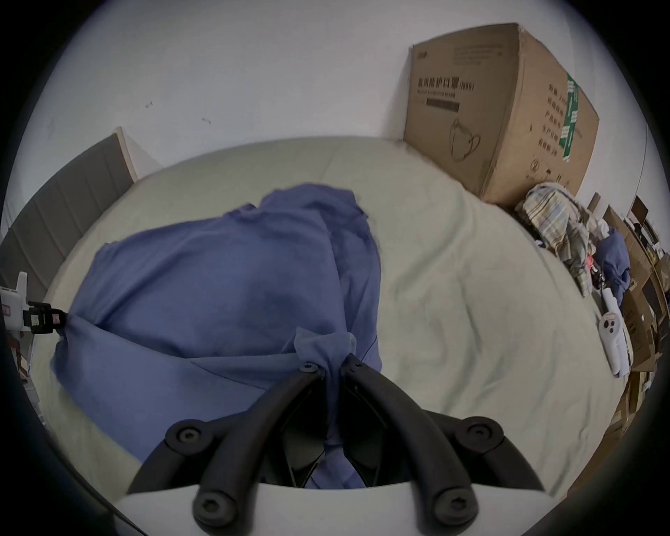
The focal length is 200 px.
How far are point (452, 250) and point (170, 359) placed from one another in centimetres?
35.4

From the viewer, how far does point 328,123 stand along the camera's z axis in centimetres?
73.1

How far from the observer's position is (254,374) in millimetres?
128

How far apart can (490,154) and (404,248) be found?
0.37 meters

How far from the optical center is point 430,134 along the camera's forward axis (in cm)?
55.3

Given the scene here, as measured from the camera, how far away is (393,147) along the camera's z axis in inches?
25.42

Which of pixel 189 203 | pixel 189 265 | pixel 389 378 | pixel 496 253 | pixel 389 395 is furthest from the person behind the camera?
pixel 189 203

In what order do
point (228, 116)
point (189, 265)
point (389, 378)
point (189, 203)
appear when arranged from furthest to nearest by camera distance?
point (228, 116)
point (189, 203)
point (189, 265)
point (389, 378)

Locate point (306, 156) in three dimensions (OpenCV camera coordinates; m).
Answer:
(-0.084, -0.331, 0.522)

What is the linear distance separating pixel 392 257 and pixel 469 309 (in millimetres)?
111

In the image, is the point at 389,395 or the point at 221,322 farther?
the point at 221,322

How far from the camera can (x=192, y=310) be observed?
0.17m

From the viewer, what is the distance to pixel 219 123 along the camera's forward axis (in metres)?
0.65

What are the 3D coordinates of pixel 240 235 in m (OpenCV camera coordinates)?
(-0.119, -0.042, 0.230)

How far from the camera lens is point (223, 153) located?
0.67 metres

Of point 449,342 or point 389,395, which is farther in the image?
point 449,342

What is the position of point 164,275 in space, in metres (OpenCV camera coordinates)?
(-0.219, 0.009, 0.193)

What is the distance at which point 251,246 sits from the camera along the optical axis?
21.8 centimetres

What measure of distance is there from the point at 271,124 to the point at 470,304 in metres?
0.96

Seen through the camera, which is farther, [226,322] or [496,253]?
[496,253]

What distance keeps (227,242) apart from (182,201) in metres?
0.29

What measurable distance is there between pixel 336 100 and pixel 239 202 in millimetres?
701

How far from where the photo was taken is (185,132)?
0.63m
